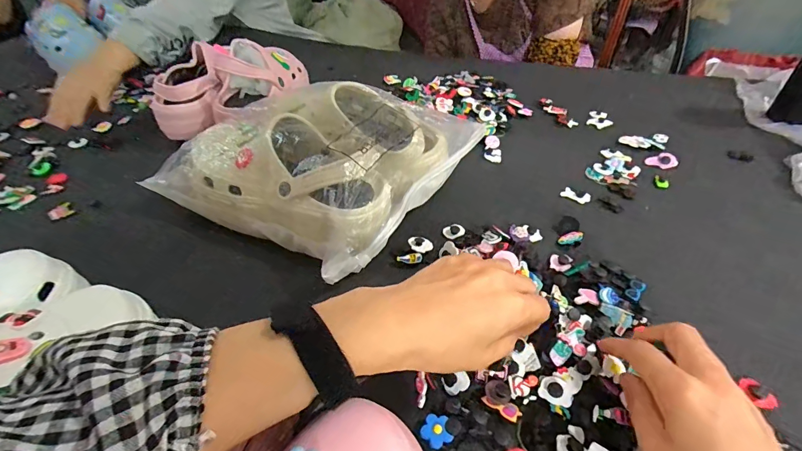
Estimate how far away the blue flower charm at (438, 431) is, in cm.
29.8
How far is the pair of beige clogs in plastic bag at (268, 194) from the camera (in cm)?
49.6
